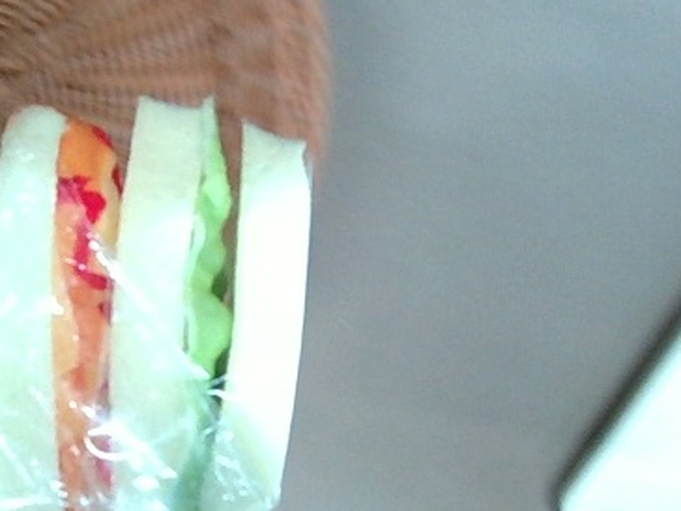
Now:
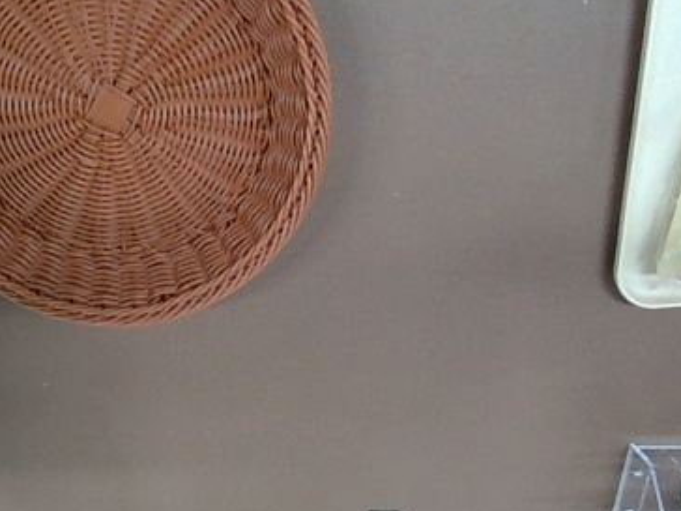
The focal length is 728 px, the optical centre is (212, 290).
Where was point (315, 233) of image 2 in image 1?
hidden
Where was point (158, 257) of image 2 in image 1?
out of view
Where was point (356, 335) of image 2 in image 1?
hidden
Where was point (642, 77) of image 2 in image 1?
out of view
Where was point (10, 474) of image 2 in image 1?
out of view
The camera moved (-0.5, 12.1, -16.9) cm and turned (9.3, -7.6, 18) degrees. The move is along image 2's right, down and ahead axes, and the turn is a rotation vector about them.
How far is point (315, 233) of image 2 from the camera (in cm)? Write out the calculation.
Match in image 1: hidden, so can't triangulate
Depth ~ 55.2 cm
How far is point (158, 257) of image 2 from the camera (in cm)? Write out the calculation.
Match in image 1: out of view, so can't triangulate
Depth ~ 54.2 cm
